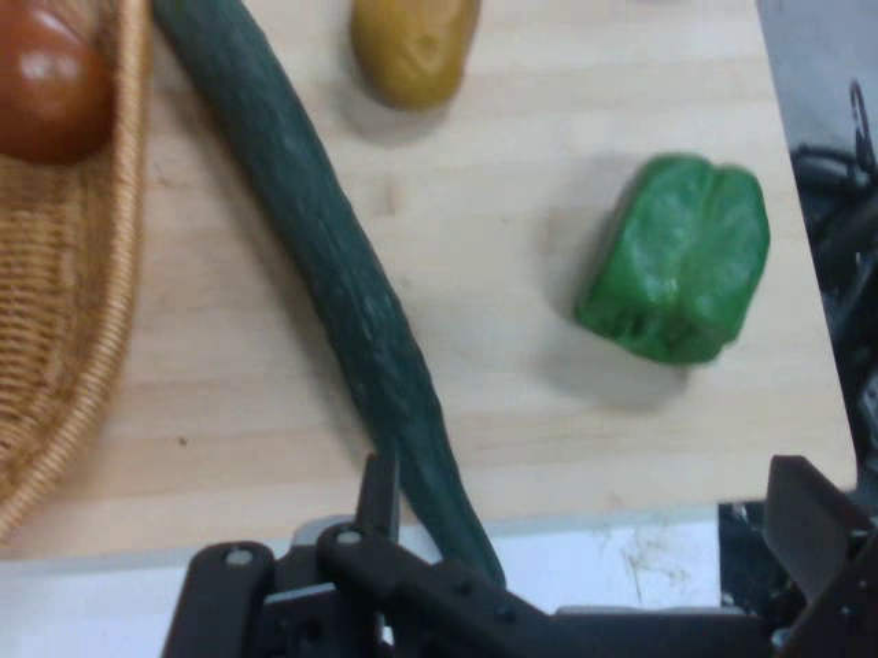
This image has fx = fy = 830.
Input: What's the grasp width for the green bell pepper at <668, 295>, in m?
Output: About 0.059 metres
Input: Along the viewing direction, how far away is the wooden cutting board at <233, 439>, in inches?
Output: About 14.3 inches
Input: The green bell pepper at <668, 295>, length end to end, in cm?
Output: About 8.5 centimetres
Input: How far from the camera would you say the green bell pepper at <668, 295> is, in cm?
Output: About 33.1 centimetres
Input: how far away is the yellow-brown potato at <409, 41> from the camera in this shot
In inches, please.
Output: About 14.4 inches
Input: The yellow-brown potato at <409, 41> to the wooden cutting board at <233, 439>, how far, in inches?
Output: About 7.5 inches
